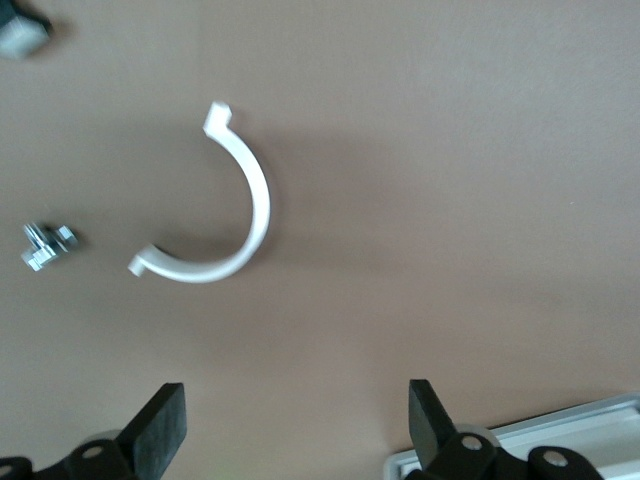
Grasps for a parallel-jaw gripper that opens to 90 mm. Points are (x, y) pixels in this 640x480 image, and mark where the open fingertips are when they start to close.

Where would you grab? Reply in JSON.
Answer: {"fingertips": [[241, 228], [270, 248]]}

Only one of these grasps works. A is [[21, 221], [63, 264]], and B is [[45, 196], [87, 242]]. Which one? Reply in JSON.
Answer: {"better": "A", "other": "misses"}

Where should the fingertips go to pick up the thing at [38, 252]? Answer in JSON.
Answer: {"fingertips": [[44, 275], [50, 223]]}

